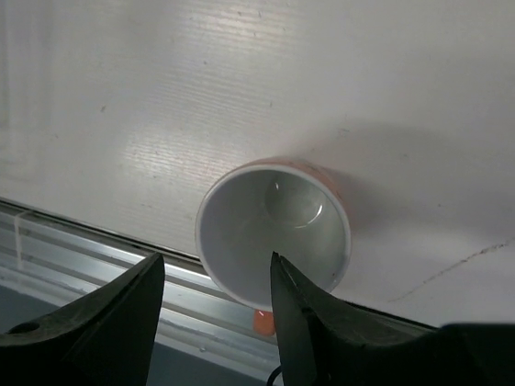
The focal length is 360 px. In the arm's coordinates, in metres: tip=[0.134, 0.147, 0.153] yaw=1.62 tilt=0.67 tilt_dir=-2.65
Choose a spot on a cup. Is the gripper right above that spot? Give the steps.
Cup: at (273, 204)
Going straight down, the gripper lands at: (282, 194)
Gap right in the image ~ -0.006 m
Gap up in the image ~ -0.008 m
Image right, in the arm's axes = (cos(yaw), sin(yaw)) = (cos(1.62), sin(1.62)) = (-0.049, 0.999)
Image up, in the arm's axes = (-sin(yaw), cos(yaw)) = (-0.999, -0.049)
Move = gap right * image right + gap up * image up = -0.006 * (-0.049, 0.999) + (-0.008) * (-0.999, -0.049) = (0.008, -0.006) m
Goal = tip + move = (0.134, 0.147) + (0.008, -0.006) = (0.142, 0.141) m
Distance to move = sqrt(0.008**2 + (-0.006)**2) = 0.010 m
Lined up (within 0.02 m)? 0.010 < 0.02, so yes
